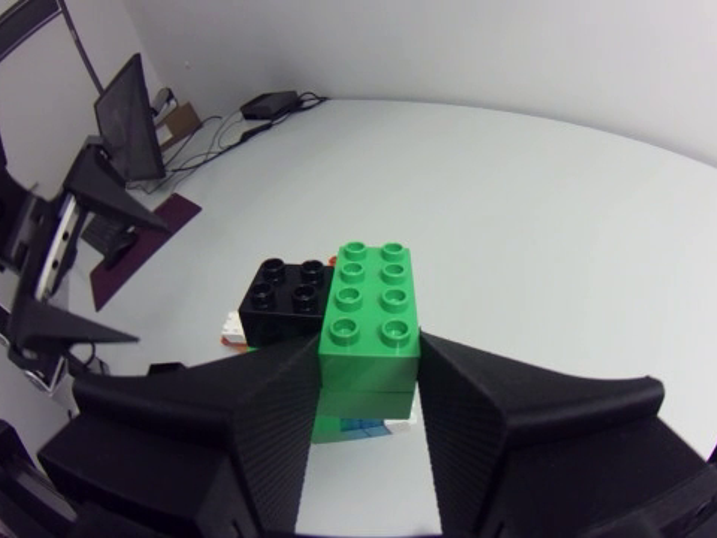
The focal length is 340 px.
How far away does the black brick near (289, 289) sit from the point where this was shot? 12.4 centimetres
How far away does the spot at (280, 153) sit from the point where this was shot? 78.6 centimetres
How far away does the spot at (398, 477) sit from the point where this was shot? 24.8 centimetres
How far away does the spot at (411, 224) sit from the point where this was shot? 45.5 centimetres
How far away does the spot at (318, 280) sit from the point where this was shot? 12.7 centimetres
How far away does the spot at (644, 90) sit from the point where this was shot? 36.6 centimetres
